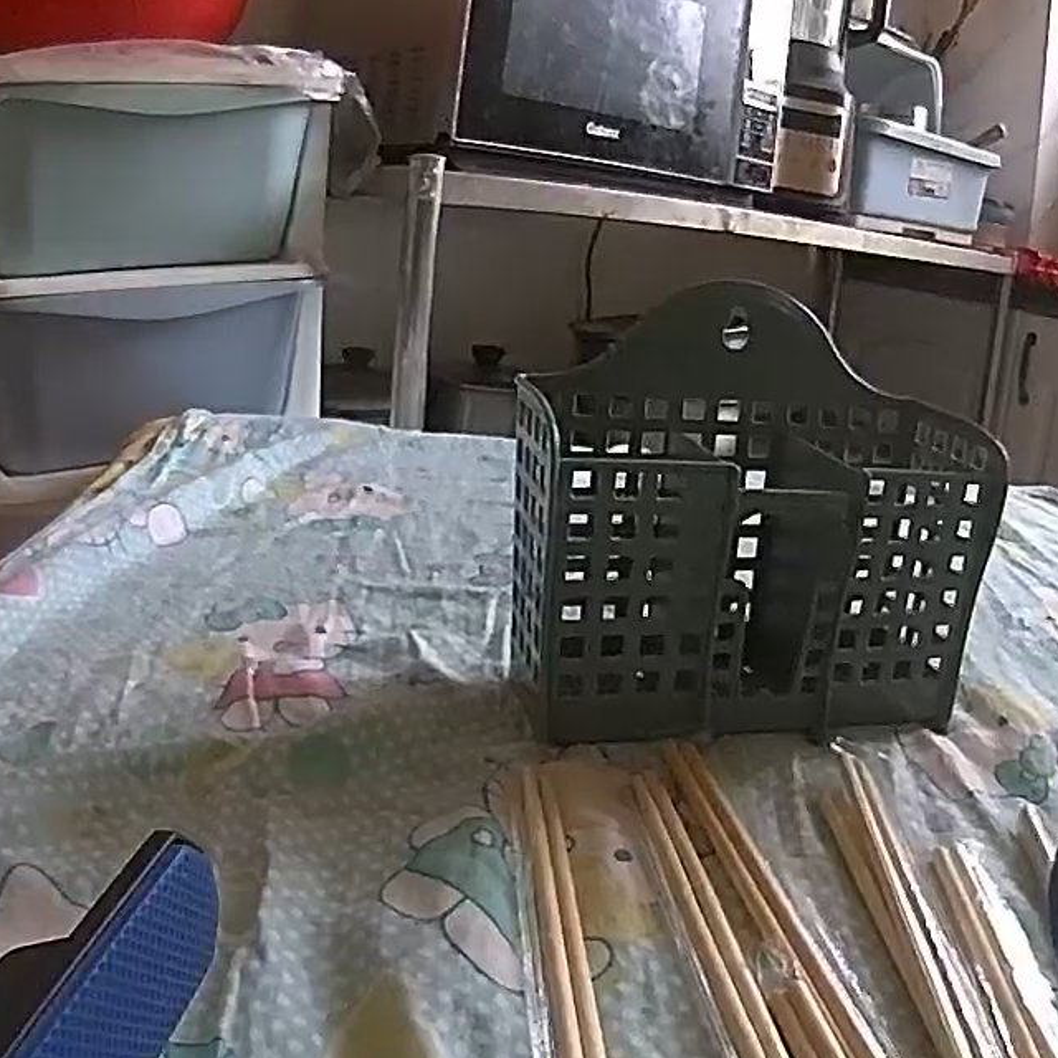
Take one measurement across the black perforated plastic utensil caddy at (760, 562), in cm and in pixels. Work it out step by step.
Physical size ≈ 17.3 cm
Edge pixels: (760, 286), (760, 729)
Size in pixels = 729 − 286 = 443 px
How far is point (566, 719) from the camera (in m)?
0.353
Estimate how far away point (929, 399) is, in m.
1.762
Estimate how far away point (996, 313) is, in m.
1.618
